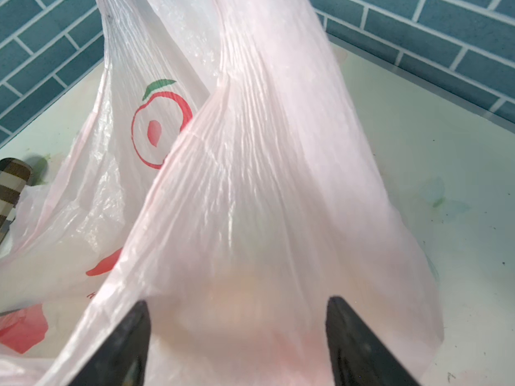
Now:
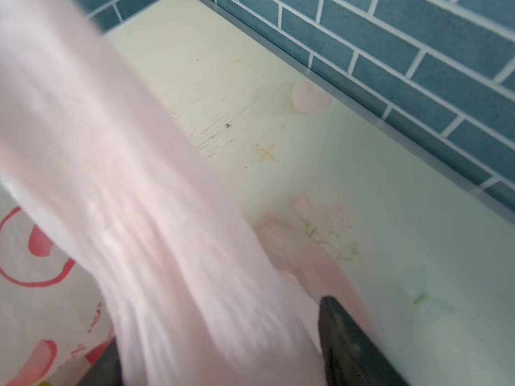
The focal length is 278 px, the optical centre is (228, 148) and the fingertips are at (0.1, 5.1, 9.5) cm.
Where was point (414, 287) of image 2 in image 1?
[432, 194]
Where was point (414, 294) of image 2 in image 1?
[433, 200]
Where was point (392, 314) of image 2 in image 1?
[414, 217]
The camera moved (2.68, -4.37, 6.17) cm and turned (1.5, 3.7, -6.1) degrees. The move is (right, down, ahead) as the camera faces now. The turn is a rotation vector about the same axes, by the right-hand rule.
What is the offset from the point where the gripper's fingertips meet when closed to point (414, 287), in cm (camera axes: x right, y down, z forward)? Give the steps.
Same point in image 1: (432, 194)
Lens distortion: small, but non-square pixels can throw off triangulation
Depth by eye ~ 26.4 cm
Right of the camera ~ 17.6 cm
Down from the camera ~ 12.3 cm
Offset = (right, down, depth) - fingertips = (17.6, 12.3, 26.4) - (0.1, 5.1, 9.5) = (17.5, 7.2, 16.9) cm
Between the fingers? no
